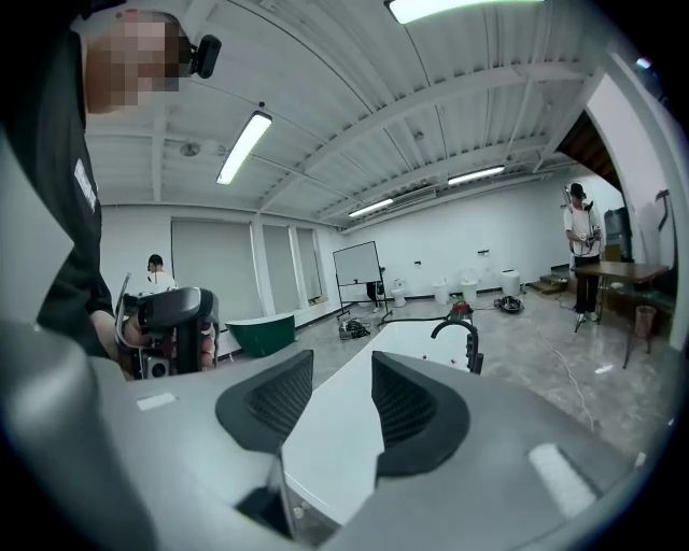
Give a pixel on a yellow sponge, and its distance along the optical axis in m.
The camera can't see the yellow sponge from here.
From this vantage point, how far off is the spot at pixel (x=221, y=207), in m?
Seen from the camera, the spot at pixel (x=221, y=207) lies at a depth of 2.59 m.
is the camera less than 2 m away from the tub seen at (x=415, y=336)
Yep
